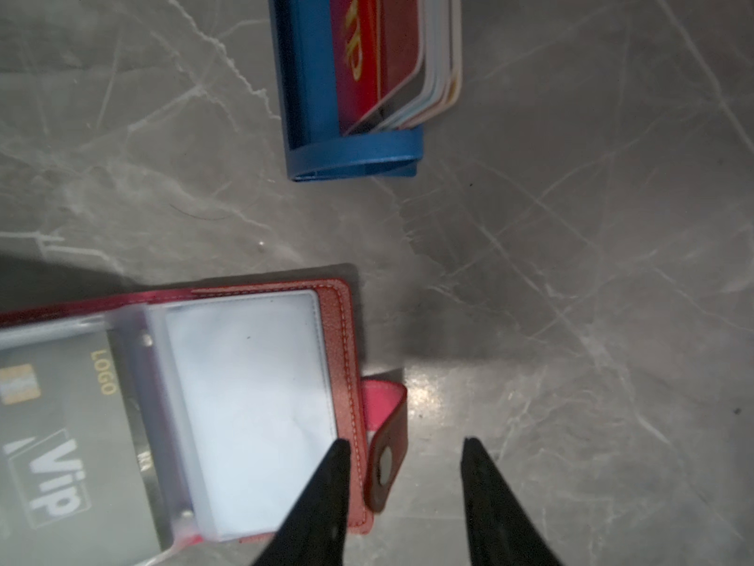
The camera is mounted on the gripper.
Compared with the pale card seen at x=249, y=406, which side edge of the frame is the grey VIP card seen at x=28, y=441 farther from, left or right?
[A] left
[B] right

[B]

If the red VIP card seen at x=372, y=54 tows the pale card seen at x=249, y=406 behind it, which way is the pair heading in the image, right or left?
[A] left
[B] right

[B]

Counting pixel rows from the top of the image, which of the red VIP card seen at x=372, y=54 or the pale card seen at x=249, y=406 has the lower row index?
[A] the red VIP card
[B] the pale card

[A]

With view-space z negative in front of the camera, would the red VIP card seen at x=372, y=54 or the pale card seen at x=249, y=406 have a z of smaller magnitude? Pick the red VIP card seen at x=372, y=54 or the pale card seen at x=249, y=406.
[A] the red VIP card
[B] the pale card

[A]

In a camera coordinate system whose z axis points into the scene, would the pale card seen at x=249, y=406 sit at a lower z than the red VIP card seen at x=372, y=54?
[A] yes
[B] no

[B]

